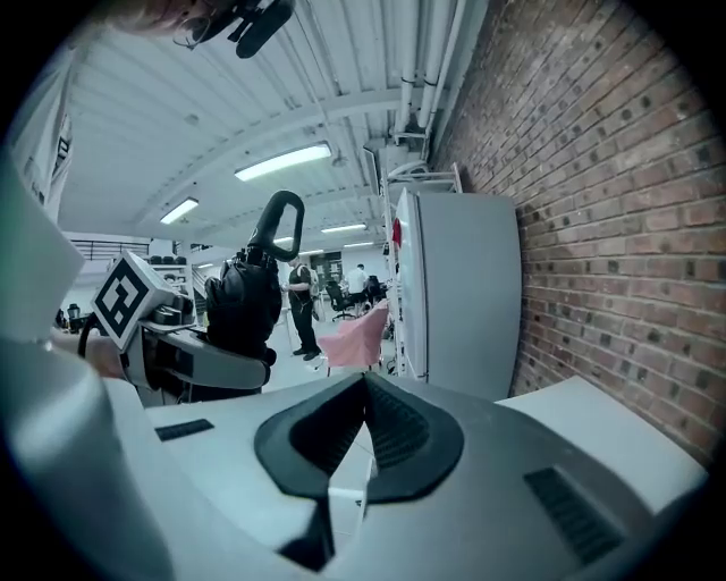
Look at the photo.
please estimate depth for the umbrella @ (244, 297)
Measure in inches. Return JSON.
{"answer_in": 5.9}
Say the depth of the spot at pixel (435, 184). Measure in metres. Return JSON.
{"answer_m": 1.203}
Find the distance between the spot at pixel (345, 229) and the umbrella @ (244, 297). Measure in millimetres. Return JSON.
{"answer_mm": 4024}
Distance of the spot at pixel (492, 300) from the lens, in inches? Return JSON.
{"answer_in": 26.2}
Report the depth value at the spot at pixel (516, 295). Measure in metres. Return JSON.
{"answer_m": 0.651}
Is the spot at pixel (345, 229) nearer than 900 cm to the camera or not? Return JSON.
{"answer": true}
